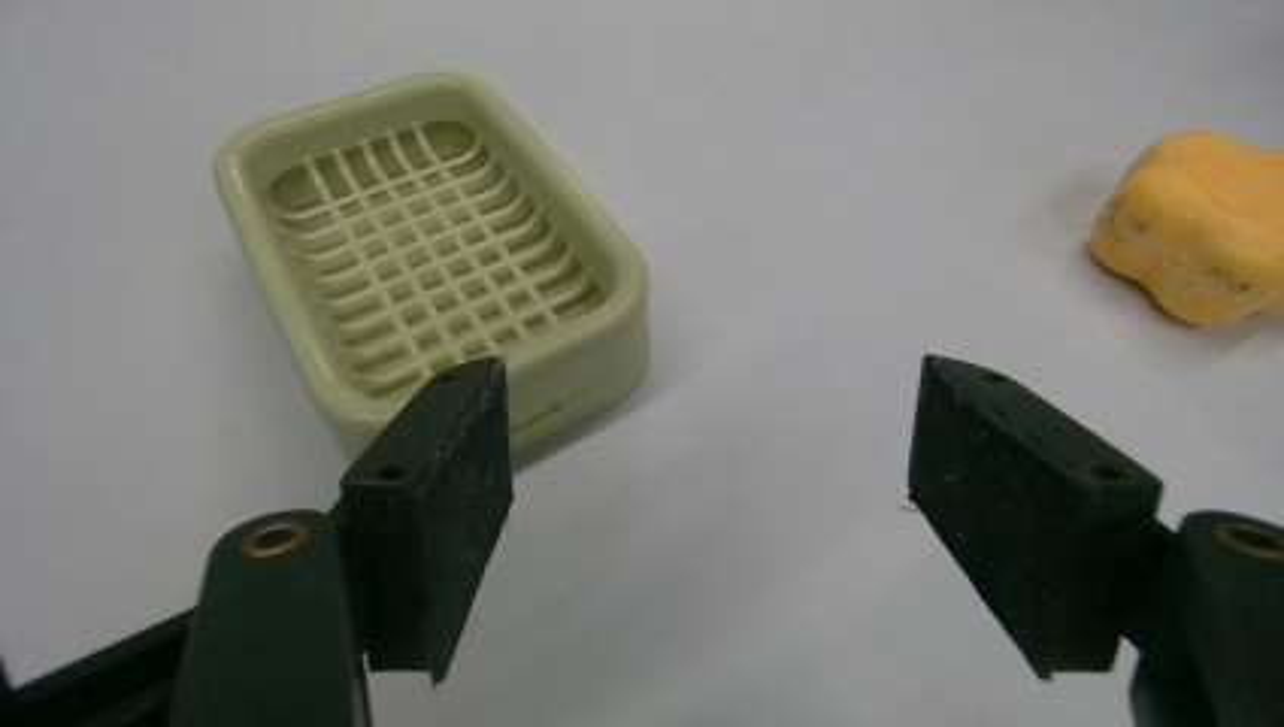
- Ignore everything else; how wide is the soap dish at 440,252? [centimetres]
= 8.2
- depth of the soap dish at 440,252
[centimetres]
= 19.0
